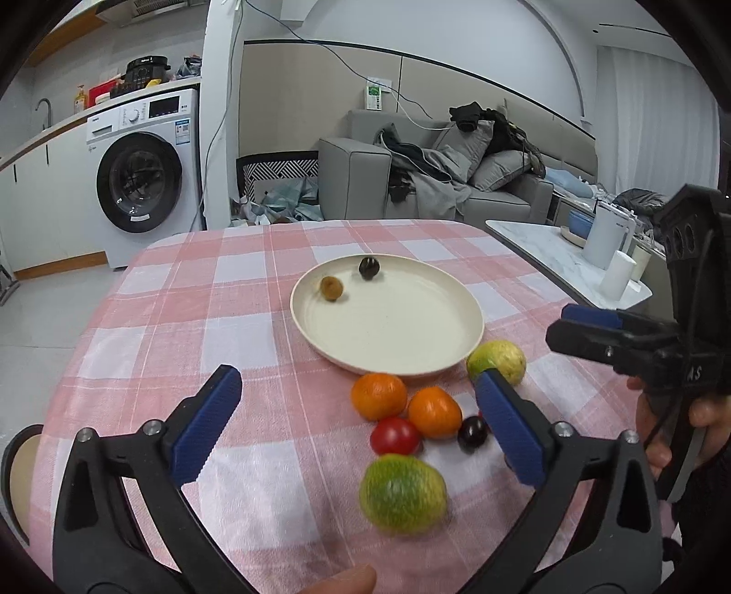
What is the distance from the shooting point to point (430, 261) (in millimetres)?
420

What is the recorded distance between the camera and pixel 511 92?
1.695 metres

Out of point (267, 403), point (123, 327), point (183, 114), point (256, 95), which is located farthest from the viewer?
point (256, 95)

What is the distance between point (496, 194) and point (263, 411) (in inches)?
64.33

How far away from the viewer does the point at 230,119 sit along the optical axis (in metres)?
1.104

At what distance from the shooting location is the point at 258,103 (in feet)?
4.492

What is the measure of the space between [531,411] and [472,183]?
1.662m

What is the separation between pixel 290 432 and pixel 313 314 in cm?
13.0

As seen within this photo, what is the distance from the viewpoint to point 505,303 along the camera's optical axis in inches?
13.29

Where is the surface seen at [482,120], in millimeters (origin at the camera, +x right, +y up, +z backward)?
(699, 932, -1269)

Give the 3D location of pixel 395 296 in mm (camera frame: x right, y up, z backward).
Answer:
(44, -12, -325)

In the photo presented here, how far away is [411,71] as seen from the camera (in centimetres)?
147.7

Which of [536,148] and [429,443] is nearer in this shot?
[429,443]

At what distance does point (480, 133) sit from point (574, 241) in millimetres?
818

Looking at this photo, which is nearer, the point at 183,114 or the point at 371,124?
the point at 183,114

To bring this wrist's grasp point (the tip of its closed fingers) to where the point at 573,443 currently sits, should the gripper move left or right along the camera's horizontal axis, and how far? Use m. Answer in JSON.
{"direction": "right", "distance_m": 0.062}

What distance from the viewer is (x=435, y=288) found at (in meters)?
0.336

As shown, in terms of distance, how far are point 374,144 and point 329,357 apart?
4.302 ft

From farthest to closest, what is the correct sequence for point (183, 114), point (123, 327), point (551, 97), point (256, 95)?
point (551, 97), point (256, 95), point (183, 114), point (123, 327)

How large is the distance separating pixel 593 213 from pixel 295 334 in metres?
1.357

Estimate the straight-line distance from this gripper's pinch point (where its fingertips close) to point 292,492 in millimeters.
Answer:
103

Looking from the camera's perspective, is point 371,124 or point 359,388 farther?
point 371,124

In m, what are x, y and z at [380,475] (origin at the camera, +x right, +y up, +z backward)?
(0.012, -0.097, -0.120)

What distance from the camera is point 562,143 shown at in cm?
201.8

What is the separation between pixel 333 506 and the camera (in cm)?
13.3

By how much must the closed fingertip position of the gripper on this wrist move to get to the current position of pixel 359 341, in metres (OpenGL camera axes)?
(0.002, -0.016, -0.128)

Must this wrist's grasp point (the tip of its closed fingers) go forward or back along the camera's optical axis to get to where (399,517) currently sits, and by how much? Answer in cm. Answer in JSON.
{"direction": "back", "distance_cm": 2.9}
